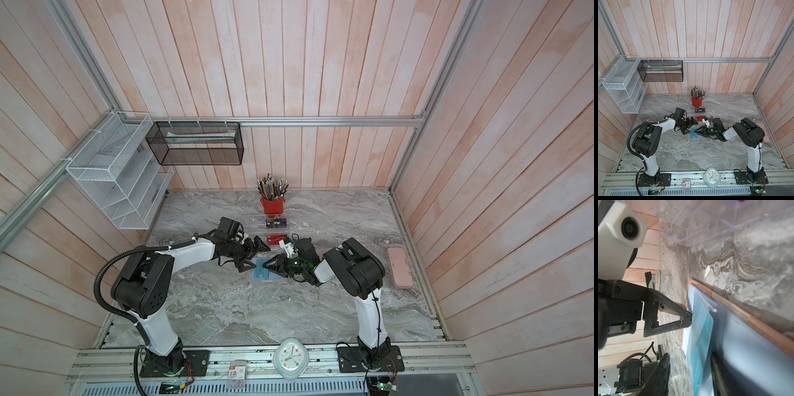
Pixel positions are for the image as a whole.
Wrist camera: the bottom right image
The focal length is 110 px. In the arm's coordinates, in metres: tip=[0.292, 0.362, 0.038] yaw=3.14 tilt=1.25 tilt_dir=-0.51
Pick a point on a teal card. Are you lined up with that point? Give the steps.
Teal card: at (702, 335)
Spot straight below the gripper: (701, 356)
Offset right in the image ≈ -0.001 m
Offset up in the image ≈ 0.017 m
Image right, in the arm's axes = (cos(yaw), sin(yaw)) = (cos(3.14), sin(3.14)) = (-1.000, 0.002)
Image up, in the arm's axes = (-sin(yaw), cos(yaw)) = (-0.002, -1.000)
Move = offset right × image right + offset up × image up = -0.001 × (-1.000, 0.002) + 0.017 × (-0.002, -1.000) = (0.001, -0.017) m
New position = tip + move = (0.292, 0.362) + (0.001, -0.017) = (0.293, 0.345) m
Distance to move = √(0.001² + (-0.017)²) = 0.017 m
Lined up (within 0.02 m)? 0.017 < 0.02, so yes
